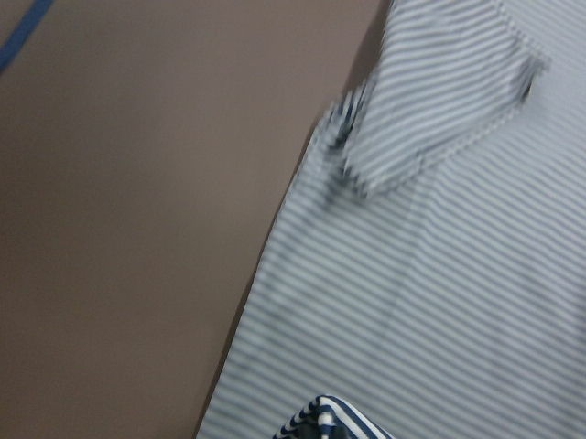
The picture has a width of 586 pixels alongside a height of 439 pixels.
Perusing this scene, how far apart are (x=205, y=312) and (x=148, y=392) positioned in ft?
0.17

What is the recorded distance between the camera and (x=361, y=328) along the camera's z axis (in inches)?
10.08

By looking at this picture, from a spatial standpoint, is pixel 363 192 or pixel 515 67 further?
pixel 515 67

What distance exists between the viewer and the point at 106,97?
0.851ft

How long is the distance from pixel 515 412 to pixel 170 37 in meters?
0.32

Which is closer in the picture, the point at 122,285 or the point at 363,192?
the point at 122,285

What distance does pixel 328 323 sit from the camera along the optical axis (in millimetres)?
252

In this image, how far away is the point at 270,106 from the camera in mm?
274

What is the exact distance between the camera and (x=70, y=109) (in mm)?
255

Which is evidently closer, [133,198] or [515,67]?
[133,198]

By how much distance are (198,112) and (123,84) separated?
0.05m

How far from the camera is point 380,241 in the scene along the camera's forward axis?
26.9 centimetres

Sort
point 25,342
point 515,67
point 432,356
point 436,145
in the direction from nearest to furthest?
point 25,342 → point 432,356 → point 436,145 → point 515,67

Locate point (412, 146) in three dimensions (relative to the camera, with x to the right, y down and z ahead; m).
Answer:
(0.078, -0.049, 0.279)

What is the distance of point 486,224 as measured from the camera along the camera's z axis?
0.938 ft

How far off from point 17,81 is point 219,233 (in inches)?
5.93

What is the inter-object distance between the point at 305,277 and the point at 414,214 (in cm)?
8.4

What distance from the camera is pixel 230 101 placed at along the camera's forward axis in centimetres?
27.0

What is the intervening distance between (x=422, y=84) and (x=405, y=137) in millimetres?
40

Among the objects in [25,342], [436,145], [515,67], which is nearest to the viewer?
[25,342]

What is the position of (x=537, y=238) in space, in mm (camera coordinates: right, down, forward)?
(167, 11, 290)

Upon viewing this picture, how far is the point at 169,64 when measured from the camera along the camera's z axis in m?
0.27

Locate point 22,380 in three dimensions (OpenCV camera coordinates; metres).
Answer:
(-0.146, 0.085, 0.227)
